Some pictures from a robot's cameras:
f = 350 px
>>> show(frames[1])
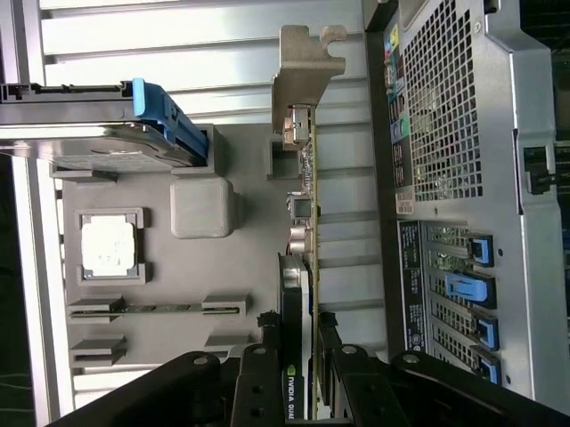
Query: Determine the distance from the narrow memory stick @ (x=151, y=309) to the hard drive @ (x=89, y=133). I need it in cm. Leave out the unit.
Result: 17.5
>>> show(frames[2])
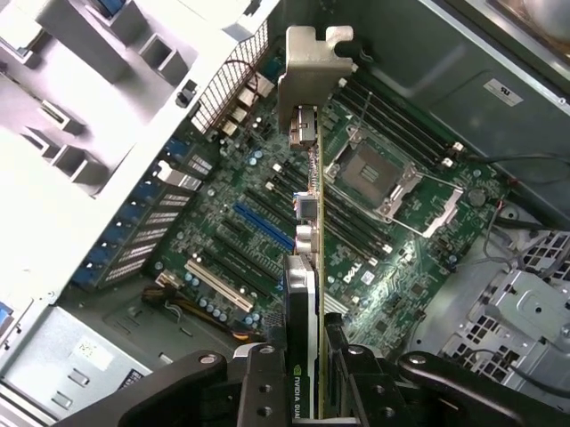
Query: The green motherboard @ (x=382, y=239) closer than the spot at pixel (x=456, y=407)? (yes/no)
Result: No
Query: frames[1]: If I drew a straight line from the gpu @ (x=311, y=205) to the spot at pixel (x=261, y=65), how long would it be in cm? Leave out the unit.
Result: 20.4
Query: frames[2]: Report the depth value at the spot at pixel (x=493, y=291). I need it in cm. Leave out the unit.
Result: 41.3
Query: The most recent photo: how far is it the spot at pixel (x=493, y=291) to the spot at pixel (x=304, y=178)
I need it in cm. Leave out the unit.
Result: 26.3
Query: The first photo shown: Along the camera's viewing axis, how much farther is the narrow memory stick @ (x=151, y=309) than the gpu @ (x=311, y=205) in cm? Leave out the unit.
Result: 13.7
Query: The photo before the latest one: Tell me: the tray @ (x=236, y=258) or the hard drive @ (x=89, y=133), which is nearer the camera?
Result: hard drive
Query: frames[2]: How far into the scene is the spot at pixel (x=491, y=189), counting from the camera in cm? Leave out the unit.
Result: 39.6
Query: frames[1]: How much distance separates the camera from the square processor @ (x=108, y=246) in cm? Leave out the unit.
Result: 28.9
